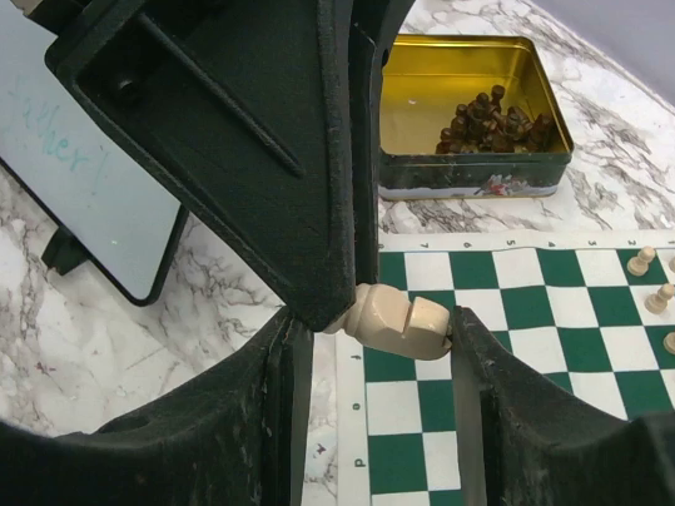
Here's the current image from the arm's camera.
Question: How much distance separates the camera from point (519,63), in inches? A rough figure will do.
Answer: Looks like 22in.

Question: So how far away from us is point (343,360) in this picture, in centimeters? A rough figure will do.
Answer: 40cm.

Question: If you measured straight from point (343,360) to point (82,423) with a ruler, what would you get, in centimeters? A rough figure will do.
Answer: Roughly 18cm.

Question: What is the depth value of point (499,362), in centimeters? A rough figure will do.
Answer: 10cm from the camera.

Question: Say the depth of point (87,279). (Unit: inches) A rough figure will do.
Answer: Estimated at 17in.

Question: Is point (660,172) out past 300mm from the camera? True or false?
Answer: true

